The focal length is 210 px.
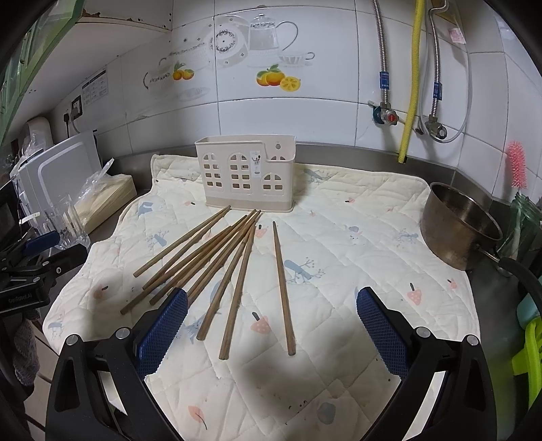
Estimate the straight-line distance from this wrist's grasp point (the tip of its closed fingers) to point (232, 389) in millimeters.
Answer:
126

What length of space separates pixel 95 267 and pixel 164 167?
327 millimetres

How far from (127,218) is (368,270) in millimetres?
503

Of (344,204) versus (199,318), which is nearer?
(199,318)

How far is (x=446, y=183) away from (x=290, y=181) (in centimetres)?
43.6

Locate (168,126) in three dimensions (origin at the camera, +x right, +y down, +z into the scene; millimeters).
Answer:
(-283, -289, 480)

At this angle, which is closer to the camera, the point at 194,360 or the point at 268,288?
the point at 194,360

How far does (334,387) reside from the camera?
0.502ft

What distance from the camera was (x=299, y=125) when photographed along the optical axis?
437mm

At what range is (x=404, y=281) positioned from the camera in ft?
0.83

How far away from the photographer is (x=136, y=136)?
50.5 centimetres

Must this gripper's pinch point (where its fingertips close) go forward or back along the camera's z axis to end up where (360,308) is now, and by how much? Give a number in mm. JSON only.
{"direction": "back", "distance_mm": 25}

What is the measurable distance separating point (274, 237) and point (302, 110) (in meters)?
0.30

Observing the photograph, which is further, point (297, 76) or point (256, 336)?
point (297, 76)

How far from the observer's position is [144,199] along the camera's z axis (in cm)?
46.0

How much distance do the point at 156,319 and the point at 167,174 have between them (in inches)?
20.97

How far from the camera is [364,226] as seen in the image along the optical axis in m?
0.37

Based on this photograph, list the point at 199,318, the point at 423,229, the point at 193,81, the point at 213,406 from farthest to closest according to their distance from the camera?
the point at 193,81, the point at 423,229, the point at 199,318, the point at 213,406

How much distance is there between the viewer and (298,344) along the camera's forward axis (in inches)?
7.78

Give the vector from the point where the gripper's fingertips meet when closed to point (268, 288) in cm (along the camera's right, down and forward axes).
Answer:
(-0.4, 3.8, 13.5)

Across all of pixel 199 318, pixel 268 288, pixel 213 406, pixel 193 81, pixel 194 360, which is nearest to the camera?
pixel 213 406

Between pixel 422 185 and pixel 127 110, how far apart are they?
2.837 ft

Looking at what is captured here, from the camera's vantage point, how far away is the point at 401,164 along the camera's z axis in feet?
1.35

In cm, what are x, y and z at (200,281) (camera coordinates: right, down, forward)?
(-9.6, 7.1, 27.3)

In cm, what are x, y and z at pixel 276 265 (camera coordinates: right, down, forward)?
(0.9, 5.0, 29.7)

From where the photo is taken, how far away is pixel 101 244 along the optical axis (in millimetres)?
326

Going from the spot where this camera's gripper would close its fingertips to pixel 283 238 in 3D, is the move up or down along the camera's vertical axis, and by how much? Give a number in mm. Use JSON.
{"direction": "up", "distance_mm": 24}
